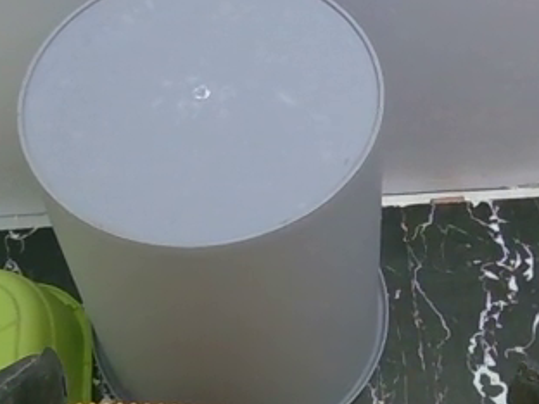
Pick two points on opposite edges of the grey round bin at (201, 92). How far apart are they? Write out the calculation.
True size ≈ 17.0 cm
Edge pixels: (50, 199), (379, 191)
Size in the image = √((379 - 50)² + (199 - 191)²) = 329 px
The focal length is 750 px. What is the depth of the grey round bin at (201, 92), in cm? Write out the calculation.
Distance from the camera = focal length · true size / size in the image = 750 · 17.0 / 329 = 38.8 cm
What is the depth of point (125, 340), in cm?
47.4
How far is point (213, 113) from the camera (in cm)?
38.7
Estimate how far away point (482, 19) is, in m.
0.536
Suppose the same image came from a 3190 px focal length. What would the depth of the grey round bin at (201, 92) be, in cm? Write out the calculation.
Distance from the camera = focal length · true size / size in the image = 3190 · 17.0 / 329 = 164.8 cm
